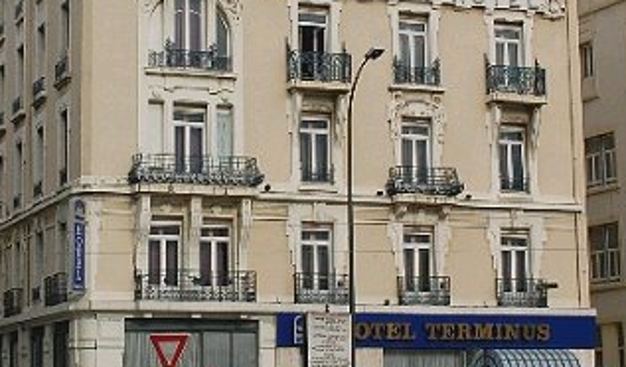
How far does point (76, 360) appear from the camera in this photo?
44649mm

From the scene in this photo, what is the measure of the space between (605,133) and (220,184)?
19963mm

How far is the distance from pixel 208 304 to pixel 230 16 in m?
8.82

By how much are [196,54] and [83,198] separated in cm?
567

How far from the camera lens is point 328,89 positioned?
47718 mm

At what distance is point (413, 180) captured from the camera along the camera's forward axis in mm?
48753

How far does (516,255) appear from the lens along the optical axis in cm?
5030

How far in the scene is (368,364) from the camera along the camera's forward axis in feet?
155

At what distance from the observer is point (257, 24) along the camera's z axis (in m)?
47.7

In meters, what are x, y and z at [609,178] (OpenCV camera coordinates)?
(11.12, -0.20, 59.71)

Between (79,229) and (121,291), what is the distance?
2.14m

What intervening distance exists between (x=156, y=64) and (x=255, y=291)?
290 inches

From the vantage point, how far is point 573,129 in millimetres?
51592

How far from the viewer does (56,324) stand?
4766 centimetres

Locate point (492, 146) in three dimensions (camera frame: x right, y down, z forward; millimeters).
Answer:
(5697, -1169, 50160)

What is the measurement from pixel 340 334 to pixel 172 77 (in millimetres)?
18467

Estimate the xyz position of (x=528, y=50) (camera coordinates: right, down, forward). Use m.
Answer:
(6.98, -4.34, 51.27)

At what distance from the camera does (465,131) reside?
4993 cm
